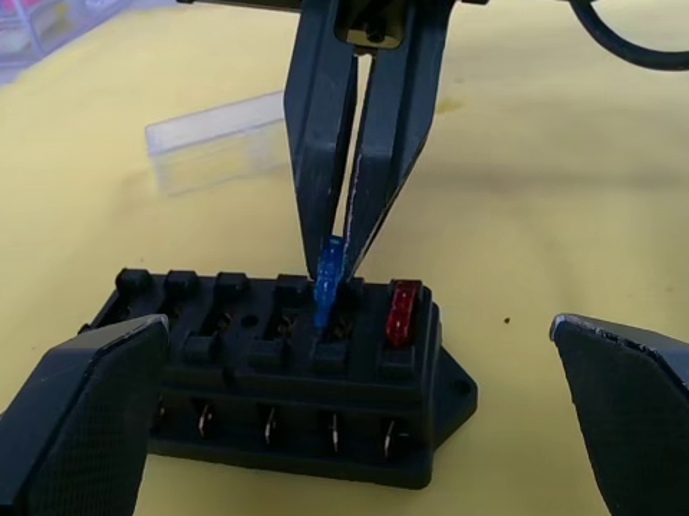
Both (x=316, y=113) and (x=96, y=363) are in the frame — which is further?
(x=316, y=113)

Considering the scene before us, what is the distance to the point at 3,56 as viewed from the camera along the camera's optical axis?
0.519 metres

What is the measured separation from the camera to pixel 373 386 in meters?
0.123

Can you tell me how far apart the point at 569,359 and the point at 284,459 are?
0.070 m

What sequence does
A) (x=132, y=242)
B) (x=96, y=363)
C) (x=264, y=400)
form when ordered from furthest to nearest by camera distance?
(x=132, y=242) → (x=264, y=400) → (x=96, y=363)

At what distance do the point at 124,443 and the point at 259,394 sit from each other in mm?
54

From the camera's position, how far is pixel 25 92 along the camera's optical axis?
394mm

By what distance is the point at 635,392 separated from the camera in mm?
80

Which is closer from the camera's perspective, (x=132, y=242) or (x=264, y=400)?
(x=264, y=400)

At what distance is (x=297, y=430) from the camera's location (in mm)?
134

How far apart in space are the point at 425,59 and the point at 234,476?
112 mm

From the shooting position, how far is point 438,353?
0.500 ft

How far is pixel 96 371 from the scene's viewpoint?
7.0 centimetres

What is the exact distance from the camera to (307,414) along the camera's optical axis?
0.129m

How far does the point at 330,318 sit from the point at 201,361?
3.3 cm

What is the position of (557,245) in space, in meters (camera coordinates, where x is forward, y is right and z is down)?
(0.198, 0.073, -0.004)

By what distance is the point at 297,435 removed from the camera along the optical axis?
0.135 meters

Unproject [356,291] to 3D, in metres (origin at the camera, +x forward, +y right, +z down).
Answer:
(0.141, 0.003, 0.008)

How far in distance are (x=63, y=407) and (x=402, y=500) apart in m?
0.090

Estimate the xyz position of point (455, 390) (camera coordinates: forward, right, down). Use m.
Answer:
(0.147, 0.029, 0.035)

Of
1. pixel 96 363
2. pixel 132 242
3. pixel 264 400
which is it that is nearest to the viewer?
pixel 96 363

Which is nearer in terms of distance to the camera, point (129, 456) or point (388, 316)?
point (129, 456)
